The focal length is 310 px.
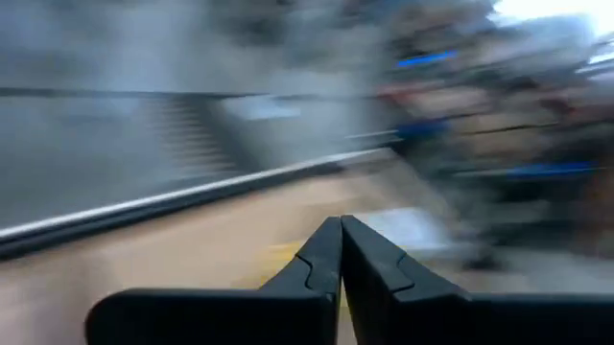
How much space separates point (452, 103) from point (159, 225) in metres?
2.674

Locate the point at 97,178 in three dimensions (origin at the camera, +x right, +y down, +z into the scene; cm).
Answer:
(-90.2, 1.6, 131.2)

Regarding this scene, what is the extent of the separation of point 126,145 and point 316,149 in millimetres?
1141

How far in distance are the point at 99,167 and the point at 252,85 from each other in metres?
1.311

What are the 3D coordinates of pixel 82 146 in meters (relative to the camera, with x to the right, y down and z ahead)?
(-1.035, -0.132, 1.407)

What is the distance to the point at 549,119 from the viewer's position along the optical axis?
2222mm

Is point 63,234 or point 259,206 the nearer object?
point 63,234

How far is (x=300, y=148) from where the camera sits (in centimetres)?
208.8

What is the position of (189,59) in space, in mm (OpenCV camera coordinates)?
(-843, -813, 2180)

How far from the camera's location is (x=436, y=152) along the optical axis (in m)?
2.567

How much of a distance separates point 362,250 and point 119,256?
1.277 feet

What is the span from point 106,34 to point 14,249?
2122mm

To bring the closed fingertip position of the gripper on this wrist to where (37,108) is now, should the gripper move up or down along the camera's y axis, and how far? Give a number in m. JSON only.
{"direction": "up", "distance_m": 0.334}

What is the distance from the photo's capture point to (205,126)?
6.107ft

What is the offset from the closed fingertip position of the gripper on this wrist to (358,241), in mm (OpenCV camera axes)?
(3, -2, -28)

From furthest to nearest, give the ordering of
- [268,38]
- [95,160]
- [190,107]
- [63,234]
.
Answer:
[268,38]
[190,107]
[95,160]
[63,234]

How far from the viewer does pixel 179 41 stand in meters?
2.179

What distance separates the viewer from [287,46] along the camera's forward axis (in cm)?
273.0

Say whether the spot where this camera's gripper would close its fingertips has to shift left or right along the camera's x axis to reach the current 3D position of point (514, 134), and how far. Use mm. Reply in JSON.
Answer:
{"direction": "right", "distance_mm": 1532}

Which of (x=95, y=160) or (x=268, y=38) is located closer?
(x=95, y=160)

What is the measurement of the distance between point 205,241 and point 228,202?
0.269ft

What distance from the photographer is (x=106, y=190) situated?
4.236ft

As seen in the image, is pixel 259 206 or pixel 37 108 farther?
pixel 37 108

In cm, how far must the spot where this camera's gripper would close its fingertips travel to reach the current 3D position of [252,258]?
35.8

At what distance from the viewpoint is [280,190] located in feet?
1.846

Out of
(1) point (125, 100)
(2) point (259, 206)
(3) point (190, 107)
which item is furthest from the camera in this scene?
(3) point (190, 107)

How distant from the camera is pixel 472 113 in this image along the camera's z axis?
2.496 m
